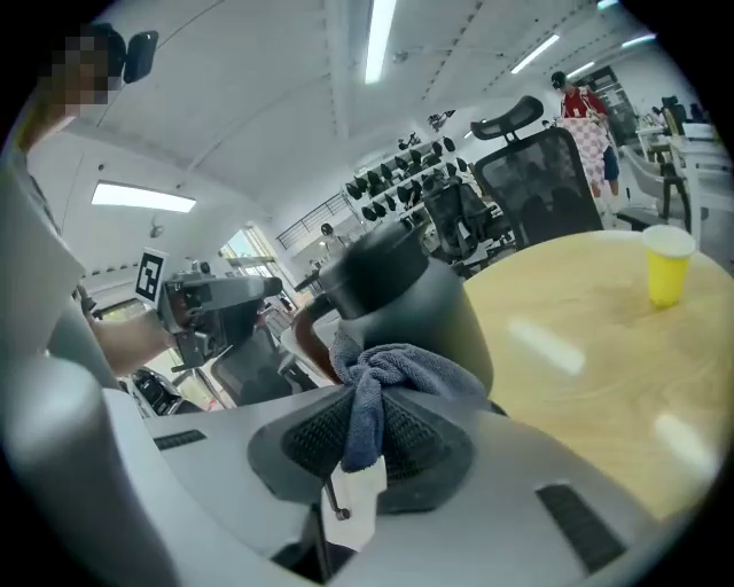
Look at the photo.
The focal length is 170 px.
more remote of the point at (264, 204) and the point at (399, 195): The point at (264, 204).
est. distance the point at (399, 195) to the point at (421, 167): 2.1ft.
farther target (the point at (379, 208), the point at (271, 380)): The point at (379, 208).
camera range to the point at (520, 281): 0.9ft.
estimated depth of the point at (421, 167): 7.6ft.
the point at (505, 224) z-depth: 4.5ft.
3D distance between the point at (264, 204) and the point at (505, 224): 13.3ft.
